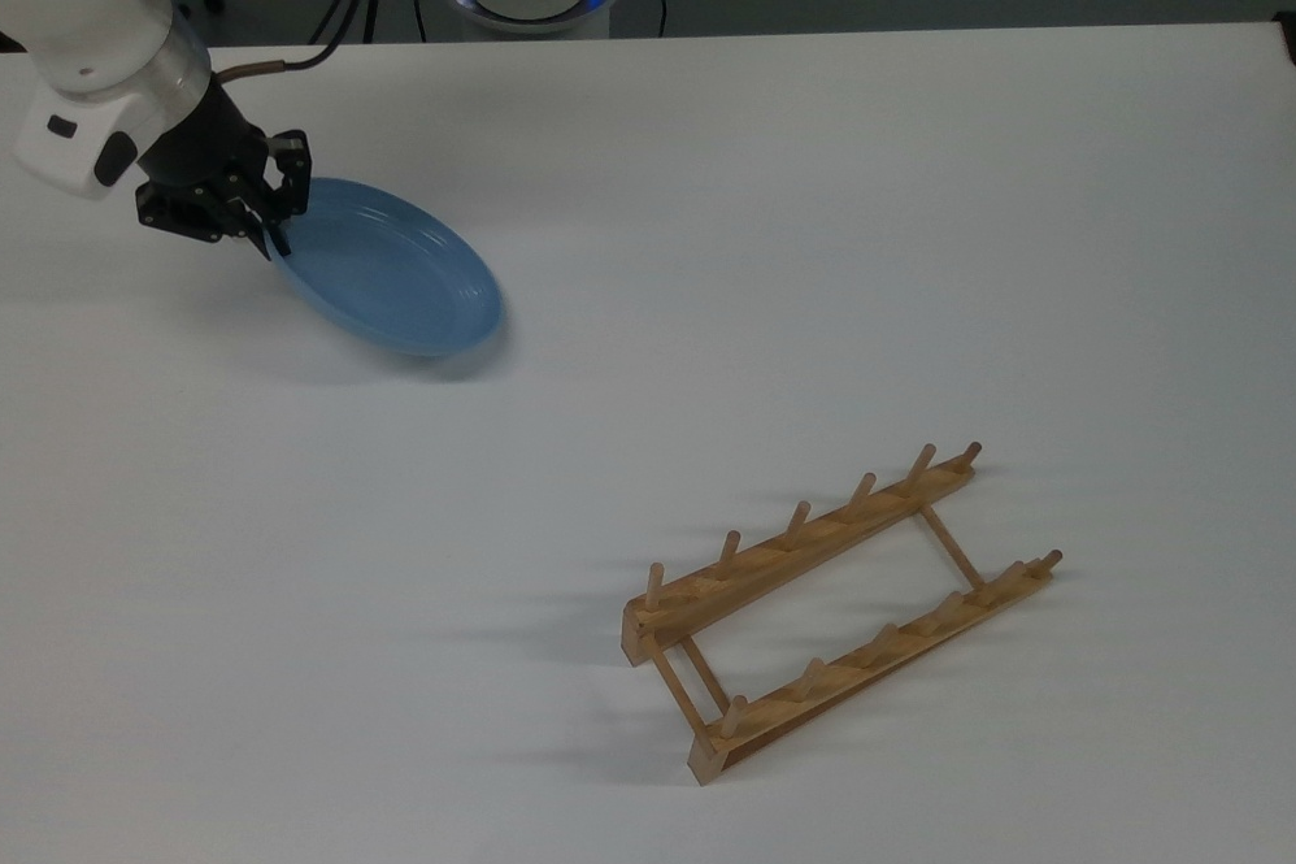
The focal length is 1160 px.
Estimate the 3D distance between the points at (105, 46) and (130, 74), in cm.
2.2
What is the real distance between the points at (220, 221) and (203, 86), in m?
0.133
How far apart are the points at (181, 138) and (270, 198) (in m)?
0.122
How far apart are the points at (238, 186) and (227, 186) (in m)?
0.014
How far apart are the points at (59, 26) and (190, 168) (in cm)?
13.5
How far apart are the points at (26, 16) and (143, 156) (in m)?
0.129
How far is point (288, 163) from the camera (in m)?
0.810
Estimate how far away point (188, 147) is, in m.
0.732
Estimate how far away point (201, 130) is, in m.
0.730
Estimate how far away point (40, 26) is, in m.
0.618
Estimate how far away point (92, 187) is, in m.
0.682
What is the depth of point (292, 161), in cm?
80.2
